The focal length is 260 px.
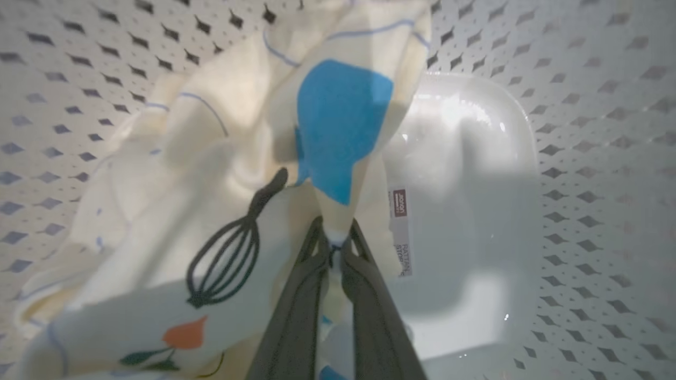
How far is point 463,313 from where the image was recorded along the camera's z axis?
196 millimetres

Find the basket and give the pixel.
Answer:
(586, 131)

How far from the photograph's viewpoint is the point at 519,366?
0.208 m

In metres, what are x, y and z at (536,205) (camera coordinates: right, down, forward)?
(0.145, 0.011, 0.189)

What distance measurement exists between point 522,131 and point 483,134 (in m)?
0.029

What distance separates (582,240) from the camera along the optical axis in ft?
0.650

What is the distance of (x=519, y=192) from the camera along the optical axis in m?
0.186

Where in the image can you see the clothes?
(210, 173)

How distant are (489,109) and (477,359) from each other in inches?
7.53

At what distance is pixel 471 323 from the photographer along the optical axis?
0.200 meters

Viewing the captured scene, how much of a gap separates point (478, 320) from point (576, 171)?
0.132 meters

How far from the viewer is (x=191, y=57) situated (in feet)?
0.395

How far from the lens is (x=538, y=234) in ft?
0.633

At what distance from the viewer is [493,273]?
0.640 ft

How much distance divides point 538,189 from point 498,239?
0.046m

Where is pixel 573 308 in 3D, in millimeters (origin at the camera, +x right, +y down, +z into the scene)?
(190, 96, 204)
